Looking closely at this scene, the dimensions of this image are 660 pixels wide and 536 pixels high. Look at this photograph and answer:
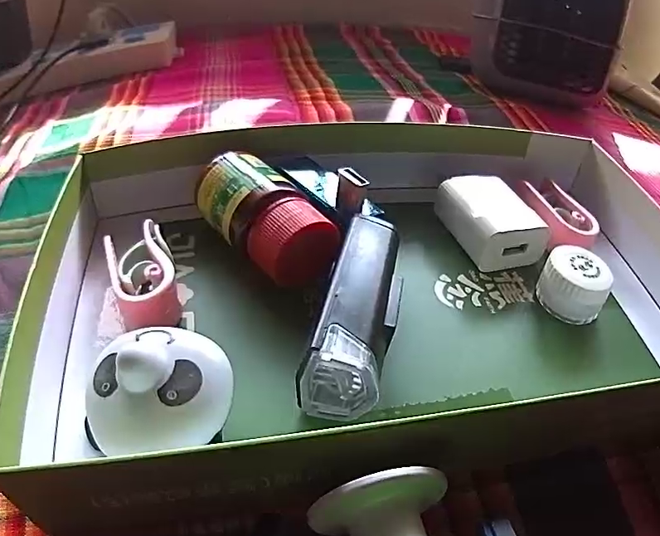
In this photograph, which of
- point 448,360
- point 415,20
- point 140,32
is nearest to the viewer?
point 448,360

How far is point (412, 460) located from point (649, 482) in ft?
0.28

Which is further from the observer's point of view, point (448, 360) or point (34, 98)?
point (34, 98)

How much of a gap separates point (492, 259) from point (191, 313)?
0.374 ft

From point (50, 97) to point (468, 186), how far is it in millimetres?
332

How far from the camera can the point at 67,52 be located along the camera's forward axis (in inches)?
14.12

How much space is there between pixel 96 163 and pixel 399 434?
0.17 metres

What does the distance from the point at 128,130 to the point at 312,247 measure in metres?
0.18

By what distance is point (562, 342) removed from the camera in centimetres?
17.1

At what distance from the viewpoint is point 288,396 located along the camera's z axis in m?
0.15

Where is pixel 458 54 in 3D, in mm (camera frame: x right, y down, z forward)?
(114, -211, 452)

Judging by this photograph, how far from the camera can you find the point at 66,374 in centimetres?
14.8

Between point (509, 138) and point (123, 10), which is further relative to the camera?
point (123, 10)

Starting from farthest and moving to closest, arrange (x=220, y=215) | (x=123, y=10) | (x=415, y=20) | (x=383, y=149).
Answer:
1. (x=415, y=20)
2. (x=123, y=10)
3. (x=383, y=149)
4. (x=220, y=215)

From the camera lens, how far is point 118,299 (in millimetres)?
153

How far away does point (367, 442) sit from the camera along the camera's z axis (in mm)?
103

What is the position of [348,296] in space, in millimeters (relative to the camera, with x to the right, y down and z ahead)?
(5, 8, 140)

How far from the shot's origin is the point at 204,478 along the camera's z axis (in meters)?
0.10

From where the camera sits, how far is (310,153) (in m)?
0.22

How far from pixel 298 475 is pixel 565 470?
0.271ft

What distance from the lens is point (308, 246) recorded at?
0.549ft

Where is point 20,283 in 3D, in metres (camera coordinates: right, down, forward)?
(-0.129, -0.001, 0.186)

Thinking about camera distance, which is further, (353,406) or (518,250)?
(518,250)
